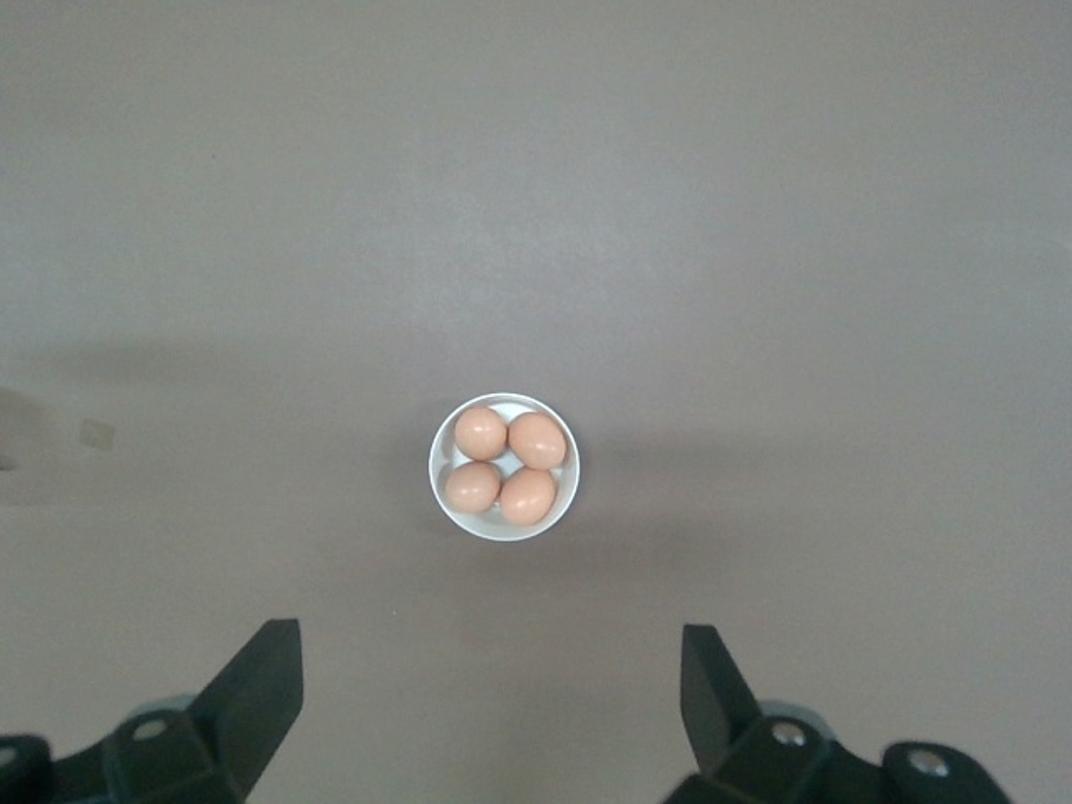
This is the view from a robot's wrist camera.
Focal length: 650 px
> What's the actual width across the orange-brown egg at (x=474, y=484)? Give it in inches. Return JSON.
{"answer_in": 1.7}
> Width across the white bowl at (x=489, y=526), please. Give it in inches. Return JSON.
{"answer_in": 4.8}
